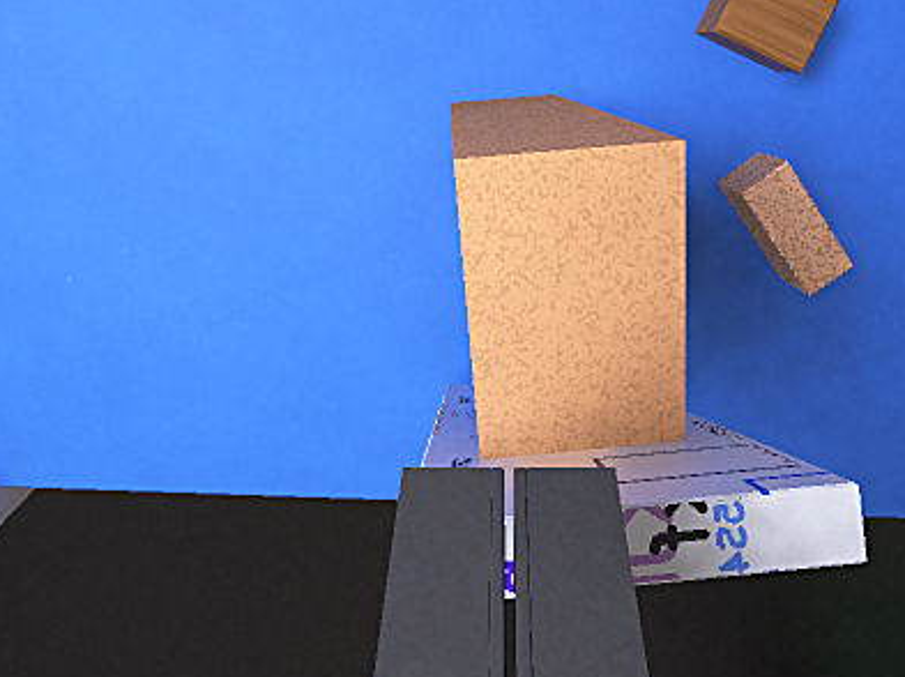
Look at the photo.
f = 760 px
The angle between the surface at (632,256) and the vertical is 90 deg.
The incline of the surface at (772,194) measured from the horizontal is 0 deg.
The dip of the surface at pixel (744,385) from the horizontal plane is 0 deg.
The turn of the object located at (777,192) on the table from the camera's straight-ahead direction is 37 deg.
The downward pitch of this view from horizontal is 69 deg.
